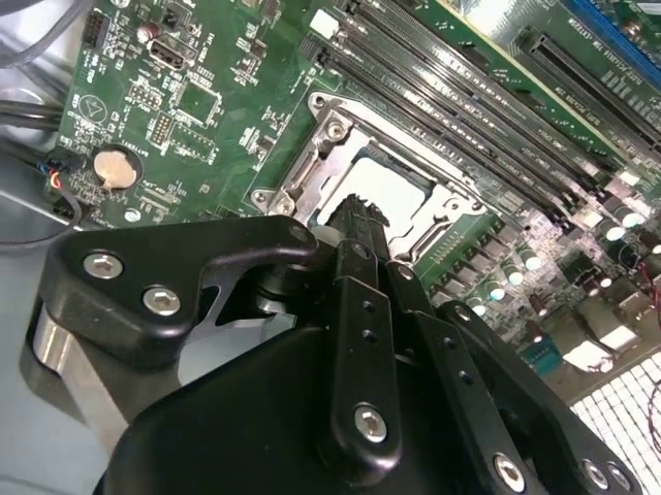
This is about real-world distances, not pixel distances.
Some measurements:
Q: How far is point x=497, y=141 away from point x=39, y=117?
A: Around 21.8 centimetres
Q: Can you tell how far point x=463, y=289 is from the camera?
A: Around 23.4 centimetres
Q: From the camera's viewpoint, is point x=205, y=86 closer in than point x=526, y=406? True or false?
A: False
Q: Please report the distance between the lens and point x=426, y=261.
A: Around 22.6 centimetres
